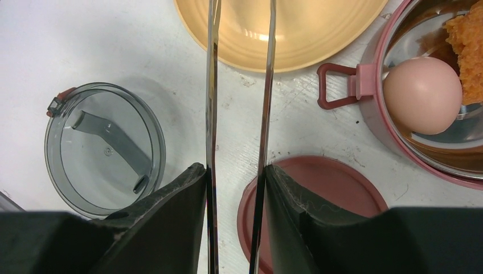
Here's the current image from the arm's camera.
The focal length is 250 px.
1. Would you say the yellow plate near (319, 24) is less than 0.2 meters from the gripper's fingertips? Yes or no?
Yes.
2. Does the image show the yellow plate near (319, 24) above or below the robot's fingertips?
Above.
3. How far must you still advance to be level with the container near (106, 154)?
0.098 meters.
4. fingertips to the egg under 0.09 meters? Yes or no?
No.
